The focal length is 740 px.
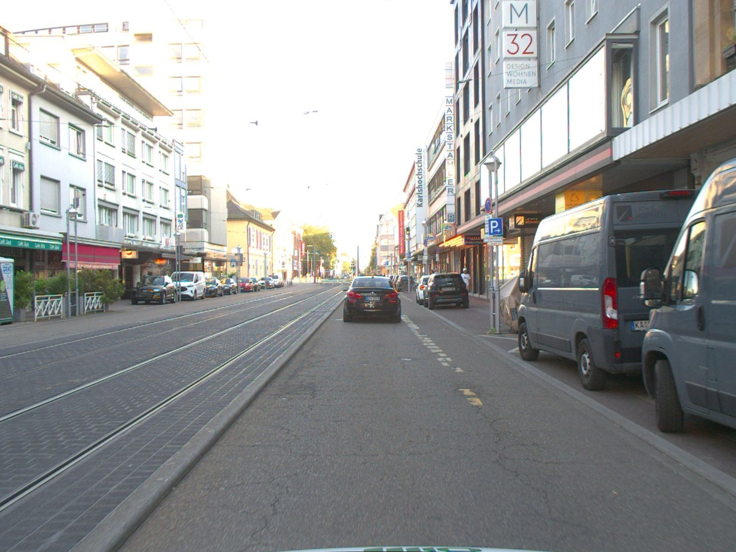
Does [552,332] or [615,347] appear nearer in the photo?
[615,347]

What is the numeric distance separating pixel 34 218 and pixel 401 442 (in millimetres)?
33115

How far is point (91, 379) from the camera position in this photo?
10.9 metres

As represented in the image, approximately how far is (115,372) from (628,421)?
7.66 metres

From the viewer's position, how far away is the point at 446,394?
945cm

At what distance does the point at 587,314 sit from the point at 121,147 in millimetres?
45280

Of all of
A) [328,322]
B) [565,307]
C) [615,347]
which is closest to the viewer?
[615,347]

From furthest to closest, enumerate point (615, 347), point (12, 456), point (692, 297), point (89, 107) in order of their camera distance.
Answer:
point (89, 107)
point (615, 347)
point (692, 297)
point (12, 456)

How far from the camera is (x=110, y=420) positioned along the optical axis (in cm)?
759

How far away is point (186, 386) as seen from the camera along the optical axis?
9.93 meters

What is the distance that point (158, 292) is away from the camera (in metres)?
44.0

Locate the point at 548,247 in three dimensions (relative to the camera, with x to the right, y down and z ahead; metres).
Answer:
(2.87, -0.43, 11.76)

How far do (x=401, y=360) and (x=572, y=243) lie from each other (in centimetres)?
407

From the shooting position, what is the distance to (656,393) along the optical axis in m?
7.63

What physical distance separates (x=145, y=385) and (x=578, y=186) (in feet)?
43.7

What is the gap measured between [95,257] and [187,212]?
2764 centimetres

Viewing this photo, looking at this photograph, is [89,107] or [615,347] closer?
[615,347]

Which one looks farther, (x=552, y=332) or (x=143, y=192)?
(x=143, y=192)

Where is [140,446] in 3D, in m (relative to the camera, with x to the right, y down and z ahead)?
(-1.91, 1.37, 6.30)

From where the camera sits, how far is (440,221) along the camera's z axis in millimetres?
66607

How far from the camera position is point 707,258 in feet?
20.7

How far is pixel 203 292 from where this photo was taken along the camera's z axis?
54672 millimetres

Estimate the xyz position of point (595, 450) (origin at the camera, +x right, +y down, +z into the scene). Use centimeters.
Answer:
(202, 147, 655)
